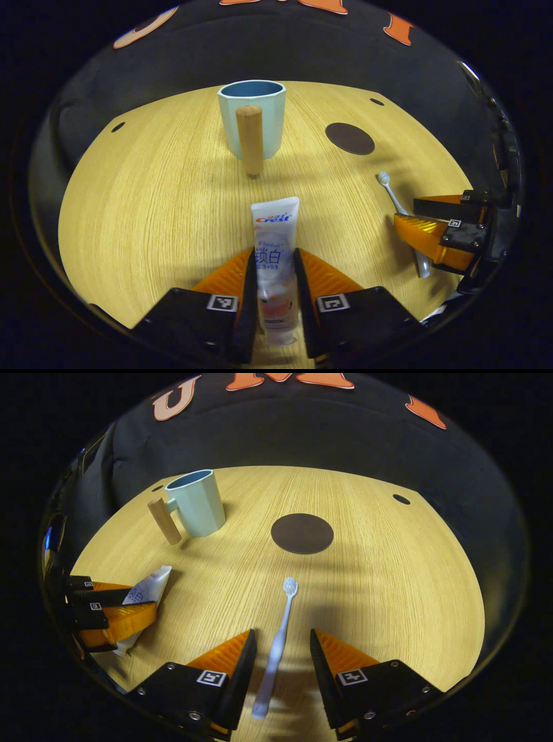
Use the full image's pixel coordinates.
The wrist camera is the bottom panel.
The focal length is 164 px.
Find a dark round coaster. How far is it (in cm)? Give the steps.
Position in the image: (303, 533)
Edges: (270, 534), (333, 534)
Apparent span = 333 - 270 = 63 px
Physical span ≈ 9.3 cm
Depth = focal length * physical span / apparent span = 164 * 9.3 / 63 = 24.2 cm
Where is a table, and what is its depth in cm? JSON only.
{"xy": [387, 588], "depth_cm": 16.9}
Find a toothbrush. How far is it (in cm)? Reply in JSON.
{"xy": [279, 644], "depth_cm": 13.2}
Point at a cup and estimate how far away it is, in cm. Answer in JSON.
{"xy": [196, 503], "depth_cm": 18.9}
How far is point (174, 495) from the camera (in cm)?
16.7
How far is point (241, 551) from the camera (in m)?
0.217
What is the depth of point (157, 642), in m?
0.129
